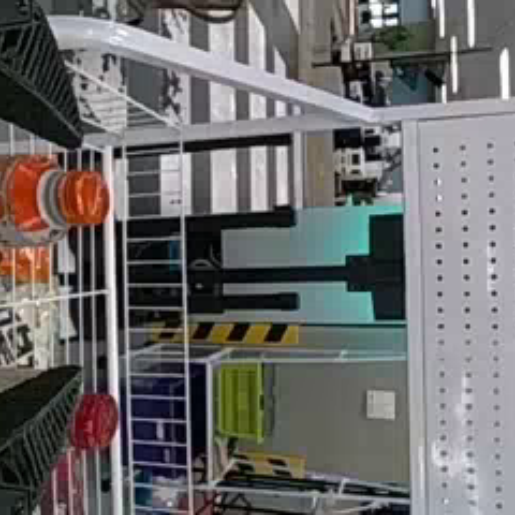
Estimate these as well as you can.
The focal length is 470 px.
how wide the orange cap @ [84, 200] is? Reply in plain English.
A grasp on the orange cap @ [84, 200] requires a jaw opening of about 3.2 centimetres.
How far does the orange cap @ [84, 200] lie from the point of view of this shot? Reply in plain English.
The z-distance from the camera to the orange cap @ [84, 200] is 30.8 centimetres.
